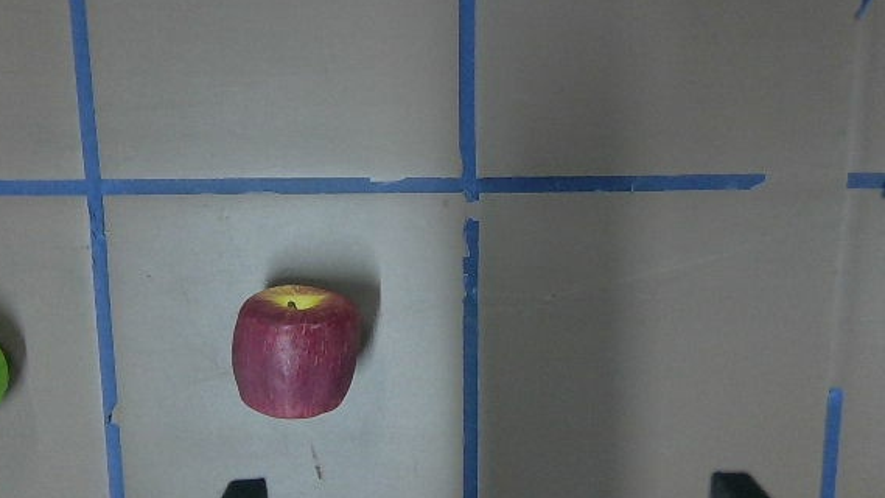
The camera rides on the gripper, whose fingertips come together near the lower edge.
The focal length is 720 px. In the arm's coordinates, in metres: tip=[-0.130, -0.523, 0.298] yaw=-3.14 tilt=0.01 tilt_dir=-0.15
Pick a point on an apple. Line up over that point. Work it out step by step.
Apple: at (297, 333)
Where the gripper would land: (455, 267)
Offset right in the image ≈ -0.090 m
Offset up in the image ≈ -0.026 m
Image right, in the arm's axes = (cos(yaw), sin(yaw)) = (cos(-3.14), sin(-3.14)) = (-1.000, -0.002)
Image up, in the arm's axes = (-sin(yaw), cos(yaw)) = (0.002, -1.000)
Move = offset right · image right + offset up · image up = -0.090 · (-1.000, -0.002) + (-0.026) · (0.002, -1.000) = (0.090, 0.026) m
Target = tip + move = (-0.130, -0.523) + (0.090, 0.026) = (-0.040, -0.497) m
Distance to move = √(0.090² + 0.026²) = 0.094 m
Already lined up (within 0.02 m)? 0.094 ≥ 0.02, so no
